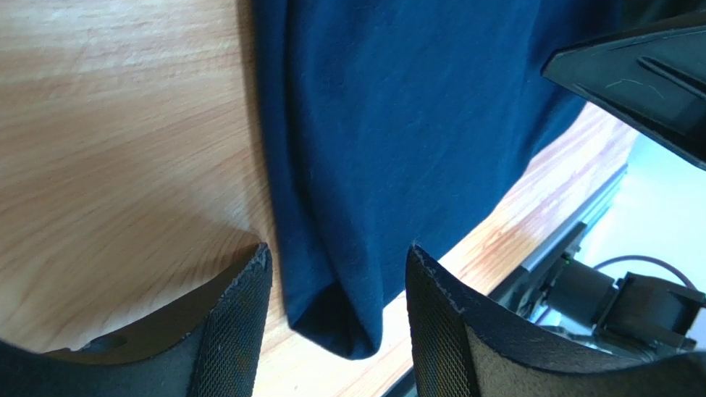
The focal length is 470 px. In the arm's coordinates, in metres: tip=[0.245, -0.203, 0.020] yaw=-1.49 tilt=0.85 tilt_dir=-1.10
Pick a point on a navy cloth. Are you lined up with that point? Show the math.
Navy cloth: pixel (415, 20)
Going straight down, the gripper lands at: (309, 240)
Offset right in the image: about 0.044 m
Offset up in the image: about 0.064 m
Image right, in the arm's axes = (cos(yaw), sin(yaw)) = (cos(-1.49), sin(-1.49)) = (0.081, -0.997)
Image up, in the arm's axes = (-sin(yaw), cos(yaw)) = (0.997, 0.081)
Move = offset right * image right + offset up * image up = 0.044 * (0.081, -0.997) + 0.064 * (0.997, 0.081) = (0.067, -0.039) m
New position = tip + move = (0.245, -0.203) + (0.067, -0.039) = (0.312, -0.242) m
Length of the move = sqrt(0.067^2 + (-0.039)^2) = 0.078 m
Lined up (within 0.02 m)? 0.078 >= 0.02, so no
